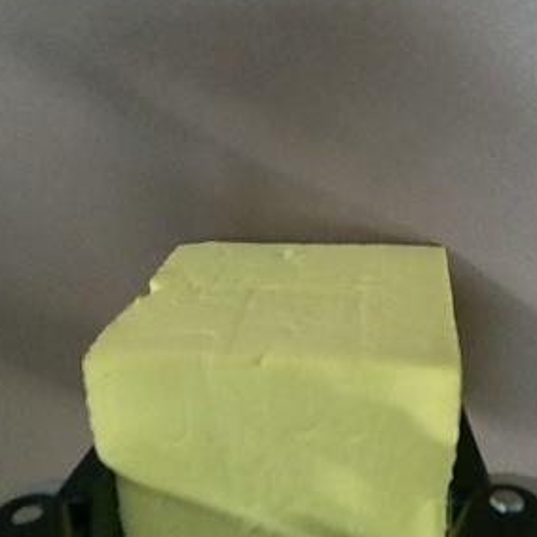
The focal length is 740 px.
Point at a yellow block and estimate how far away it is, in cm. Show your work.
Location: (274, 395)
Endpoints: (93, 427), (456, 427)
Apparent size = 456 - 93 = 363 px
Actual size ~ 5.9 cm
Depth = focal length * actual size / apparent size = 740 * 5.9 / 363 = 12.0 cm
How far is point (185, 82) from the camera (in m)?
0.167
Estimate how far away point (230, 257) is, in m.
0.161
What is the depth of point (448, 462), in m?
0.118
